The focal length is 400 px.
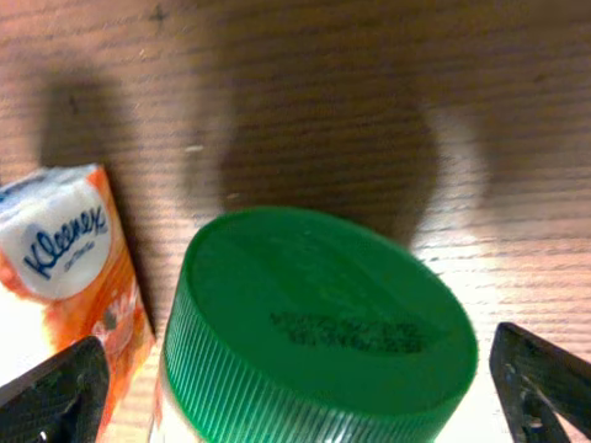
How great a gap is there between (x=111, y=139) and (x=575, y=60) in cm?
12.4

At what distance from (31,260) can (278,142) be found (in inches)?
2.66

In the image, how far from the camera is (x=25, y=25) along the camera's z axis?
0.108 metres

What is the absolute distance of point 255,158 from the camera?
0.114m

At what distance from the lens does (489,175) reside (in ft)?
0.351

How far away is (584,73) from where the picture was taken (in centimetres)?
9.4

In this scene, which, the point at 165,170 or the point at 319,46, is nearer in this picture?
the point at 319,46

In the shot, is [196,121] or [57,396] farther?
[196,121]

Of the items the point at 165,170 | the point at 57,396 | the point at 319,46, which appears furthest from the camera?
the point at 165,170

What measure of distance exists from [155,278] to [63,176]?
0.045 metres

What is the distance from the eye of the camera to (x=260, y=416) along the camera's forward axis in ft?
0.219

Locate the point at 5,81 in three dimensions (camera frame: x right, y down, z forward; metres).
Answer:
(-0.086, -0.041, 0.116)

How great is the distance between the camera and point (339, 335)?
0.076 meters

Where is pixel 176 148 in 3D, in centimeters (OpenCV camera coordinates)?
(-3.5, -2.2, 11.7)

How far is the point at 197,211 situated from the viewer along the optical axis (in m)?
0.125

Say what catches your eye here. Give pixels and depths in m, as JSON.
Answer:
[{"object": "jar lid", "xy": [318, 326], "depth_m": 0.076}, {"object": "tissue pack", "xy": [72, 266], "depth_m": 0.102}]

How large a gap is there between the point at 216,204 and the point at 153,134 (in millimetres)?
27

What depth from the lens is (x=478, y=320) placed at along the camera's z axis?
12.7cm
